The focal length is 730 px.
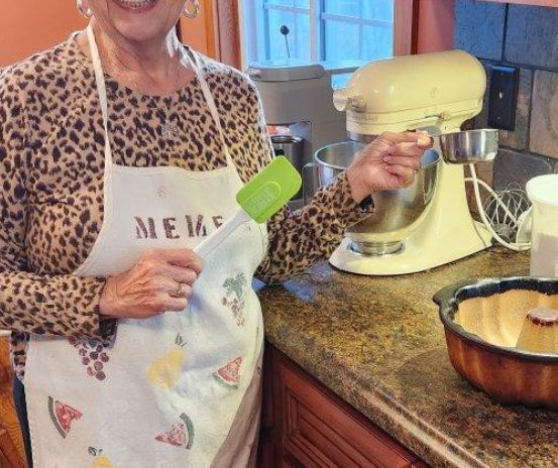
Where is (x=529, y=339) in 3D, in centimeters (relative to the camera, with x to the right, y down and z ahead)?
(32, 13, 90)

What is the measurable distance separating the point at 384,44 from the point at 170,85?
3.46ft

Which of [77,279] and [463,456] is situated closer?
[463,456]

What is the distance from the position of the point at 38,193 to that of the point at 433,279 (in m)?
0.67

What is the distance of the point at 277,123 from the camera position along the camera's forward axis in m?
1.67

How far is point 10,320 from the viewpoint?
41.0 inches

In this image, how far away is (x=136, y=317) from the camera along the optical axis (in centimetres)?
102

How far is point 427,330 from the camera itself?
111cm

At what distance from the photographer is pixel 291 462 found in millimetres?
1257

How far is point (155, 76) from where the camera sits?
1.12 m

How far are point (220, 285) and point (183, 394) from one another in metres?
0.17

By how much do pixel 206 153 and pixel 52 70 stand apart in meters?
0.24

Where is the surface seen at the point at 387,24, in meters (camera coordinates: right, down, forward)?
(0.30, -0.58, 1.97)

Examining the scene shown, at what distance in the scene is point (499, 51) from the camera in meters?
1.45

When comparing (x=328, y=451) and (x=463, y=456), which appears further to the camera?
(x=328, y=451)

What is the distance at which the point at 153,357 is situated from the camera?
108 cm

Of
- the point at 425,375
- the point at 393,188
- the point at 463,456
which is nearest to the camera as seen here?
the point at 463,456

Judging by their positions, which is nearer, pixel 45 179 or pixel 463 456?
pixel 463 456

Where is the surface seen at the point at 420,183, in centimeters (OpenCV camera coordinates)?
(26, -9, 129)

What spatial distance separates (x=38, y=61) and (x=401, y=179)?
0.58 metres

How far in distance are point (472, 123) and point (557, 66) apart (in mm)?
241

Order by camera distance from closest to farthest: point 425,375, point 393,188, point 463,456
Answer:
point 463,456 < point 425,375 < point 393,188

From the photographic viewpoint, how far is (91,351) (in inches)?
42.4
